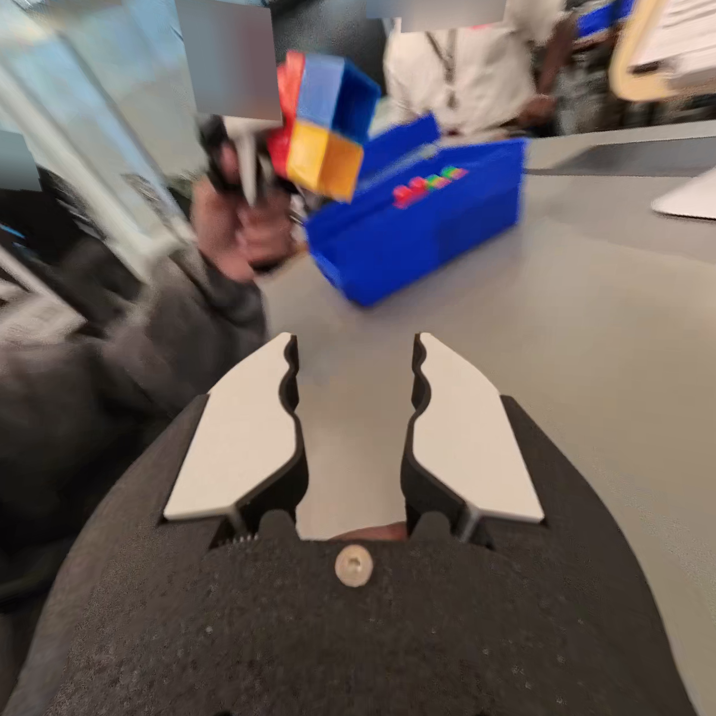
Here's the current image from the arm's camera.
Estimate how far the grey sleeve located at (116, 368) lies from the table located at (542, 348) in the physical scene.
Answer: Estimated: 45.0 centimeters.
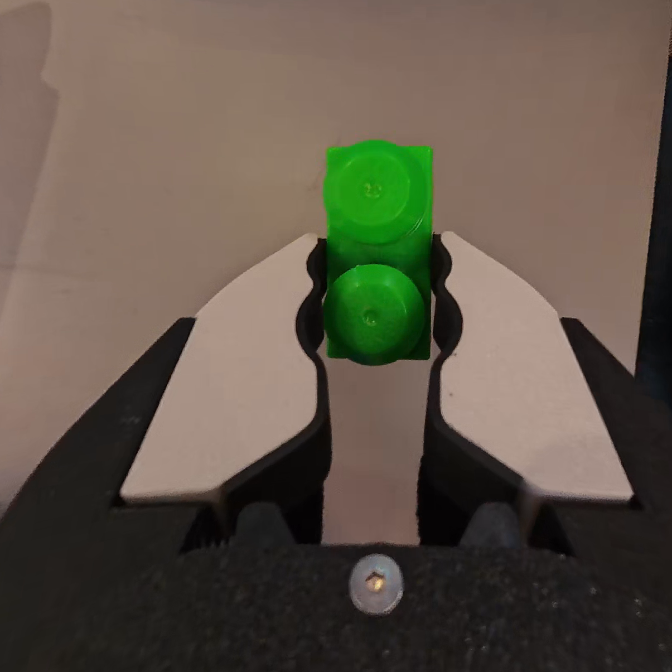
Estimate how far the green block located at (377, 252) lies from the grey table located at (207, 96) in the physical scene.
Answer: Estimated: 26.1 centimeters.
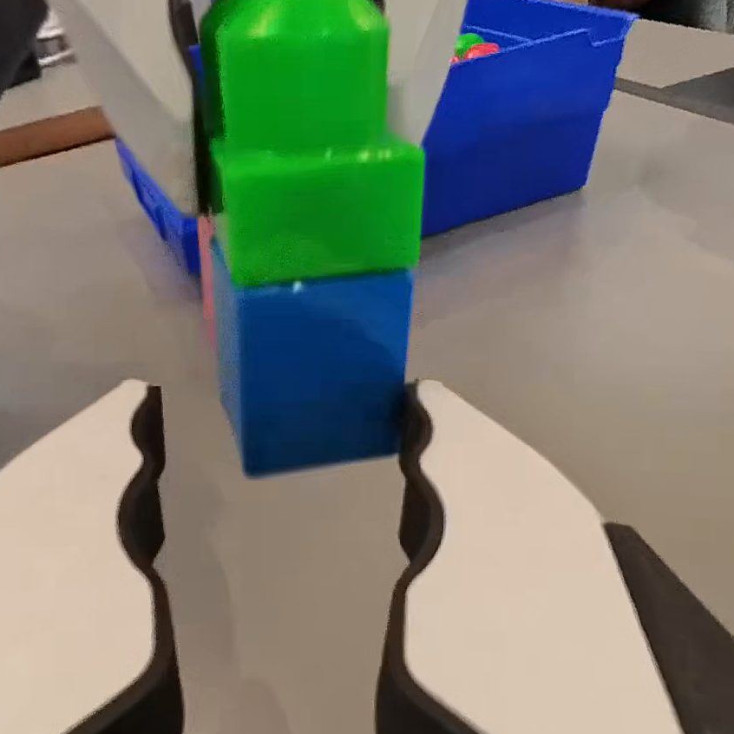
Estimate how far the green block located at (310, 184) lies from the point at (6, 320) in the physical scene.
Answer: Estimated: 39.8 centimeters.
